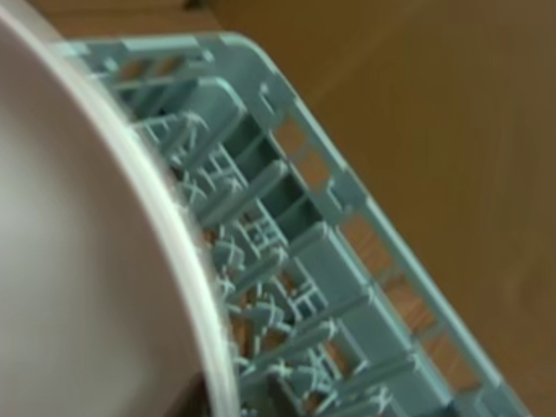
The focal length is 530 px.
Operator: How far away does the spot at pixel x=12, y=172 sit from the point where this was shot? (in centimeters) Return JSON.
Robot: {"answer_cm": 10.6}
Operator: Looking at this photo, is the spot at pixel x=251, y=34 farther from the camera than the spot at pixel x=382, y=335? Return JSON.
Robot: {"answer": true}
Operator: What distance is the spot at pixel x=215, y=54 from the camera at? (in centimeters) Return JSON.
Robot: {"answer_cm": 38.7}
